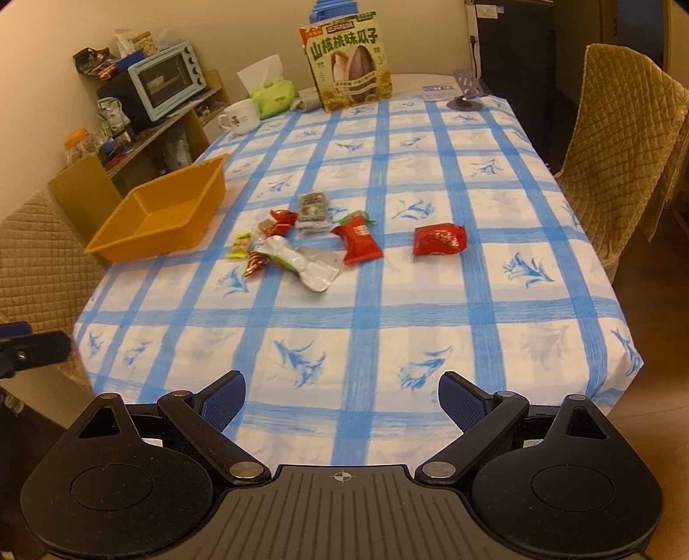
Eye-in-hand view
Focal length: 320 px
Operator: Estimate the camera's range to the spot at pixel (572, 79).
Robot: That's 192.7 cm.
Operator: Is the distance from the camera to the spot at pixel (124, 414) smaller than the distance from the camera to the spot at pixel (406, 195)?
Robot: yes
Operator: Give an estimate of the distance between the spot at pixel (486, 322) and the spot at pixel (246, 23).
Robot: It's about 163.0 cm.
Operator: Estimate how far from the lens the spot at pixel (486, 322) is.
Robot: Close to 29.8 cm.
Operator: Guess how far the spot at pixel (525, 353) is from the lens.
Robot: 26.5 cm.
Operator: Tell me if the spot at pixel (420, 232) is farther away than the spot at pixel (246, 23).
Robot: no
